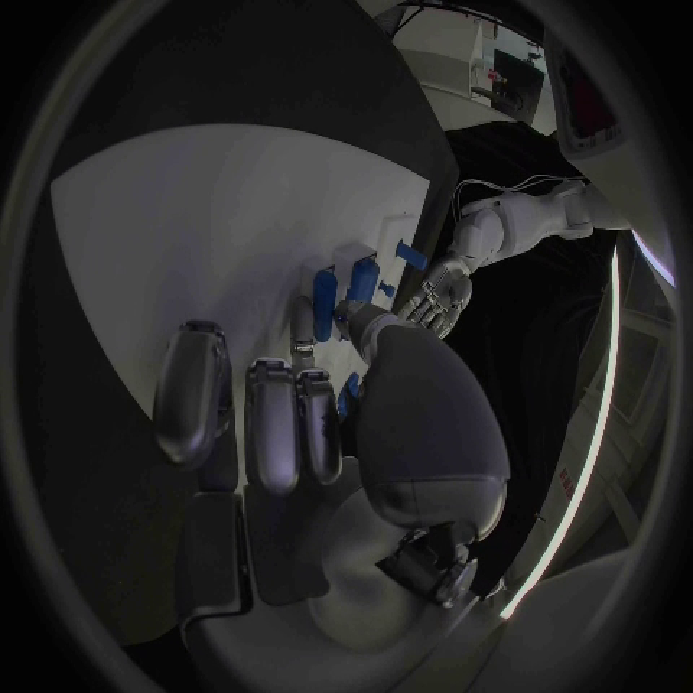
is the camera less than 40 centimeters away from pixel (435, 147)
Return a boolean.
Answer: True
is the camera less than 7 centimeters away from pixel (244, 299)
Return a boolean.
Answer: False
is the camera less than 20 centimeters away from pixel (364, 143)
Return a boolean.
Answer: True
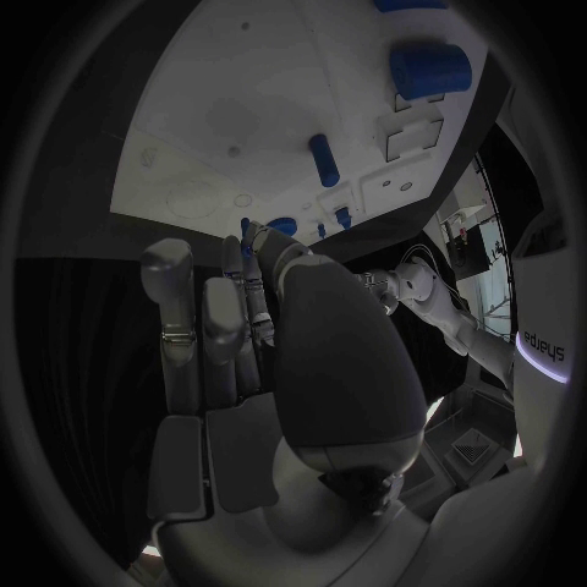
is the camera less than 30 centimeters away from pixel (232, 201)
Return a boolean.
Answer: True
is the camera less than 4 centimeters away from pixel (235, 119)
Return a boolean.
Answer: False
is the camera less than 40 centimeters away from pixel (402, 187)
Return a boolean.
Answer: True
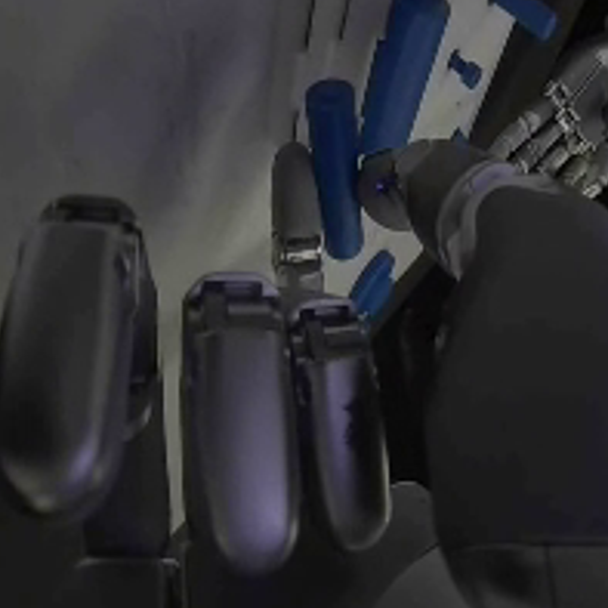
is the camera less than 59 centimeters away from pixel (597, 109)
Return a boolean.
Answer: True
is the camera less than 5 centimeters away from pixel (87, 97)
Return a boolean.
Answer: False
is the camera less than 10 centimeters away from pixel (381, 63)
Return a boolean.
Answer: False
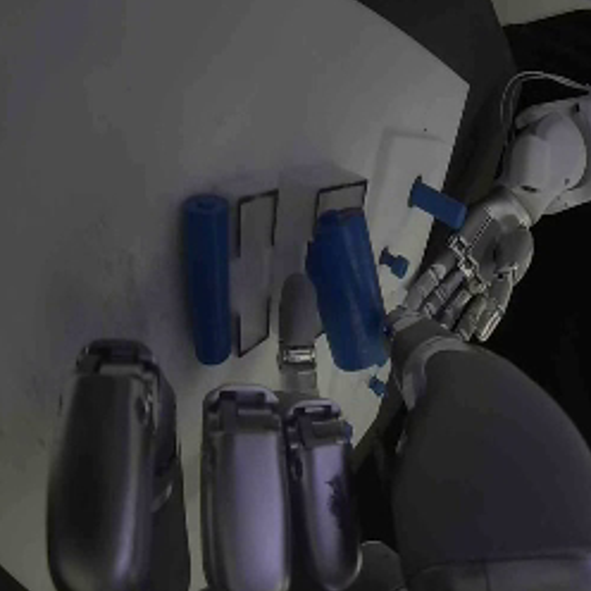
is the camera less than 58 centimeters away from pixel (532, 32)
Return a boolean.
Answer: False
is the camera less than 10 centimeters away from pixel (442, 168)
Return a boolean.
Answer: False
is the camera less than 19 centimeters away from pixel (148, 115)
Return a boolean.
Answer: True
